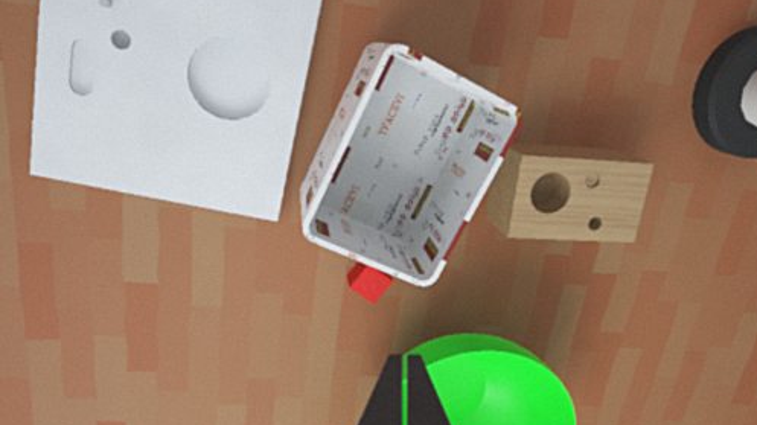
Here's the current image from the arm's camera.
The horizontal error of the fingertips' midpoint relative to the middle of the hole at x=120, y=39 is 5 in.
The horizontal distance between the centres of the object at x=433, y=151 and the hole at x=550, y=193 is 4 in.
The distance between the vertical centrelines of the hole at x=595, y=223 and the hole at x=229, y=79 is 10 in.
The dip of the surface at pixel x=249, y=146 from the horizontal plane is 0°.
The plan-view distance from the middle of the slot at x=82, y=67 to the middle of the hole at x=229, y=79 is 3 in.
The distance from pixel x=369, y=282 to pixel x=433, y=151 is 4 in.
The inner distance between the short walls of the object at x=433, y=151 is 4 in.
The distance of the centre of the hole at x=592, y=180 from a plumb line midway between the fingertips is 6 in.
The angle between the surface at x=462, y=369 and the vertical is 90°.
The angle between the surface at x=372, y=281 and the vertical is 90°.
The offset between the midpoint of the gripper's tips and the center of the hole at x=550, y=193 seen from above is 5 in.
